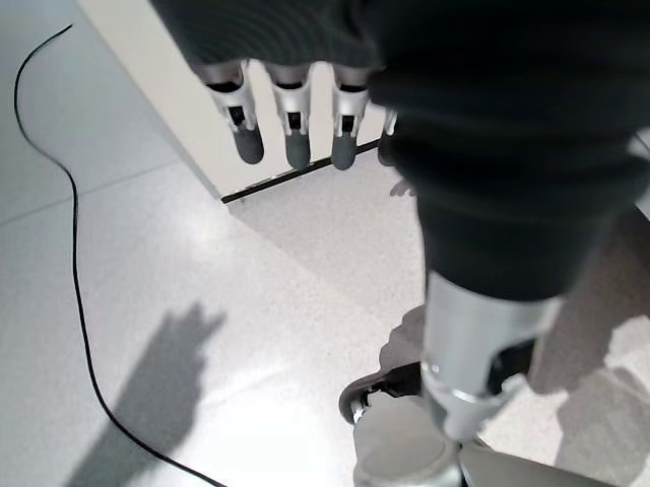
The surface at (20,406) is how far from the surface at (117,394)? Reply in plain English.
Around 17.9cm, point to point.

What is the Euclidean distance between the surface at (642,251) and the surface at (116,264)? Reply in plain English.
My estimate is 92.9cm.

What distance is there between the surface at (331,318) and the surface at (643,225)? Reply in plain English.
Straight line: 54.1cm.

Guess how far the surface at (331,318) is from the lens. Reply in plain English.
About 52.7cm.

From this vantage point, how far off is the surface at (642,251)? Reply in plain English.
I'd estimate 51.2cm.

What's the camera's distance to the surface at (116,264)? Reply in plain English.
It's about 61.2cm away.

